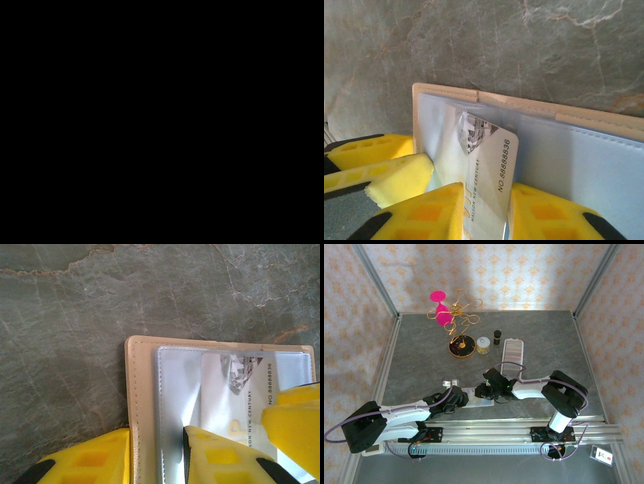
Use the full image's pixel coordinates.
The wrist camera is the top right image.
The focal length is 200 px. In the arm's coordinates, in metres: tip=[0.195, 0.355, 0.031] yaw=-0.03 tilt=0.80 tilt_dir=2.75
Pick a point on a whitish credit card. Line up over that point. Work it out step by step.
Whitish credit card: pixel (491, 160)
Where the gripper would land: (486, 191)
Error right in the picture ≈ 0.005 m
Error up in the picture ≈ 0.018 m
Picture right, in the arm's axes = (cos(yaw), sin(yaw)) = (cos(-0.03), sin(-0.03)) = (1.000, -0.030)
Picture up, in the arm's axes = (-sin(yaw), cos(yaw)) = (0.030, 1.000)
Move = error right × picture right + error up × picture up = 0.005 × (1.000, -0.030) + 0.018 × (0.030, 1.000) = (0.006, 0.018) m
New position = tip + move = (0.195, 0.355) + (0.006, 0.018) = (0.201, 0.373) m
Length of the move = √(0.006² + 0.018²) = 0.019 m
Lined up already (within 0.02 m)? 0.019 < 0.02, so yes
